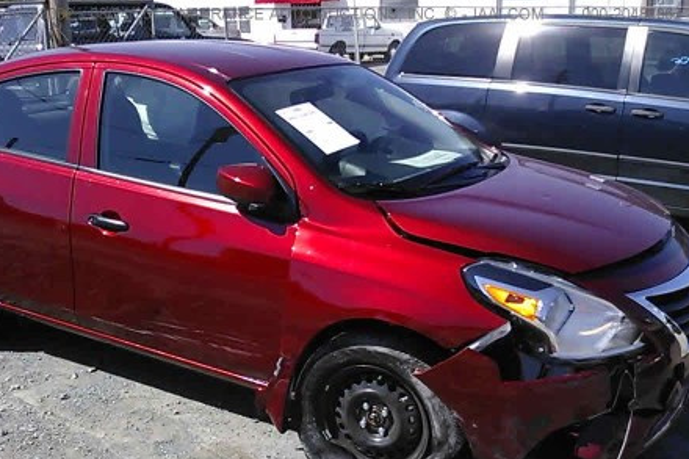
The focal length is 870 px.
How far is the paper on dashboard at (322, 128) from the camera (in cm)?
382.2
